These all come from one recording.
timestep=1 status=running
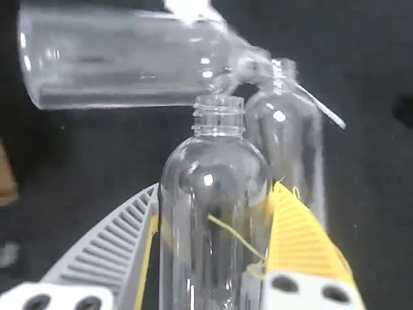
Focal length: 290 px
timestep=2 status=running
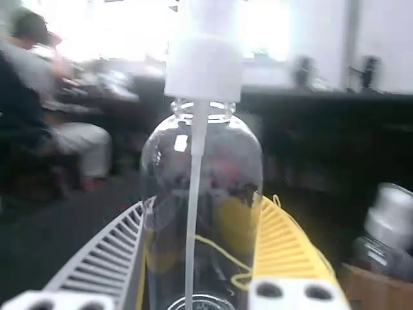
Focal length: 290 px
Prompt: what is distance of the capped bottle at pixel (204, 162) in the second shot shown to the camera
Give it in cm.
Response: 8.7 cm, roughly.

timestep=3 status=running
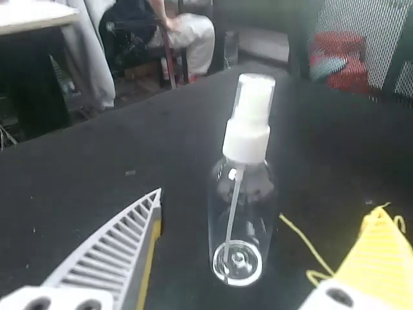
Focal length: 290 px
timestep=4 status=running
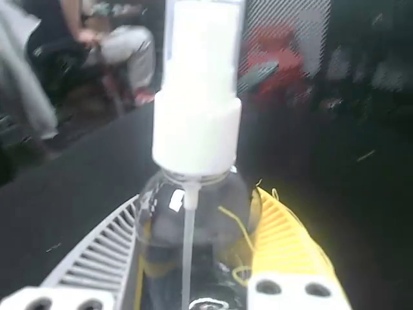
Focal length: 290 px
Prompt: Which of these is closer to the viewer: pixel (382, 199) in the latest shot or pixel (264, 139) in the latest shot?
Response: Pixel (382, 199) in the latest shot sits closer.

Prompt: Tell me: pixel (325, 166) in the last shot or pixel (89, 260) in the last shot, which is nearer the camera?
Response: Pixel (89, 260) in the last shot is closer to the camera.

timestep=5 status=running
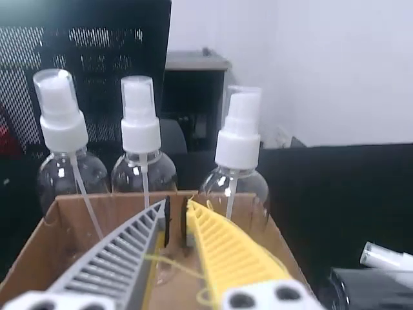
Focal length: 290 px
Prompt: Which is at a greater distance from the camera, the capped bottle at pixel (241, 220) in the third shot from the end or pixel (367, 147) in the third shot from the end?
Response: Pixel (367, 147) in the third shot from the end is farther.

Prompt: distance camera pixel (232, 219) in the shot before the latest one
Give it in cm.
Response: About 9.1 cm from the camera.

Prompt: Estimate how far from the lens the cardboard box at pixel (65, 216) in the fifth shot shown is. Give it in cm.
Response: 19.6 cm or so.

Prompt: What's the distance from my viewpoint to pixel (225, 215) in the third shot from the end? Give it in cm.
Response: That's 17.4 cm.

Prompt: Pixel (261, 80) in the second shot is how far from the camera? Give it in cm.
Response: Pixel (261, 80) in the second shot sits about 203.7 cm away.

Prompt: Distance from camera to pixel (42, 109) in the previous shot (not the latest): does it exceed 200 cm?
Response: No.

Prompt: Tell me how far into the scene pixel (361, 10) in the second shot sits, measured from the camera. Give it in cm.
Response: Maybe 159.8 cm.

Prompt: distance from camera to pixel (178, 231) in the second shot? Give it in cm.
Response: Close to 9.3 cm.

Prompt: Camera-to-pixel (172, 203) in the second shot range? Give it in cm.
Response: Close to 9.1 cm.

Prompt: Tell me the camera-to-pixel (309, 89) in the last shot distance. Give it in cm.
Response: Roughly 135.1 cm from the viewpoint.

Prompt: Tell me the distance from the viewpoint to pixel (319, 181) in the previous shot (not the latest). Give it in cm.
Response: Pixel (319, 181) in the previous shot (not the latest) sits about 34.0 cm away.

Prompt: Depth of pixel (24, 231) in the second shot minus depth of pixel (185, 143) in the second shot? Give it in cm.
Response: 33.7 cm.

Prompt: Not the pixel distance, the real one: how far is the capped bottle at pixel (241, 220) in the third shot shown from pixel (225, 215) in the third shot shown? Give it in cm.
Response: Around 1.0 cm, point to point.

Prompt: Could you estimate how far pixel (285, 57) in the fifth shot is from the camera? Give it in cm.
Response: Approximately 153.4 cm.

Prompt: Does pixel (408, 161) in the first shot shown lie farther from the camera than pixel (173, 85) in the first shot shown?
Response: Yes.

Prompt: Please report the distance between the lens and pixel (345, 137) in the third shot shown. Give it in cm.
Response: 36.9 cm from the camera.

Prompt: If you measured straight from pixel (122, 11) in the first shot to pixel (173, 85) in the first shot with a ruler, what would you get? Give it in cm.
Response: About 6.1 cm.

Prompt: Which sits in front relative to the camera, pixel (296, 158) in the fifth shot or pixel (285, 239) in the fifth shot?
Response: I'd say pixel (285, 239) in the fifth shot.

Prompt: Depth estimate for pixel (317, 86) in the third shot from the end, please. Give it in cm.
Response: Somewhere near 50.6 cm.

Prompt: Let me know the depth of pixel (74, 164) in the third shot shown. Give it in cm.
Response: The depth is 35.2 cm.

